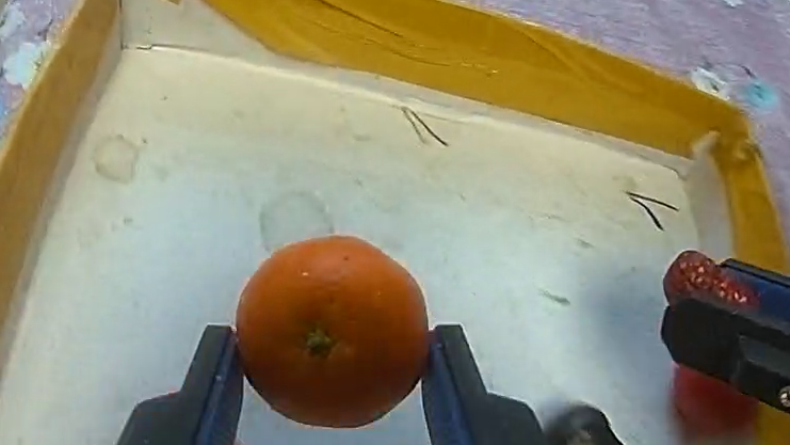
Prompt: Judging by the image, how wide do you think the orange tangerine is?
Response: Best guess: 3.3 cm.

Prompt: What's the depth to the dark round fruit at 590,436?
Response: I'd estimate 15.5 cm.

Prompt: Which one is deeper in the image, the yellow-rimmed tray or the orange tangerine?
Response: Looks like the yellow-rimmed tray.

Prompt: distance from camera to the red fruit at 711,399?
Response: Somewhere near 16.7 cm.

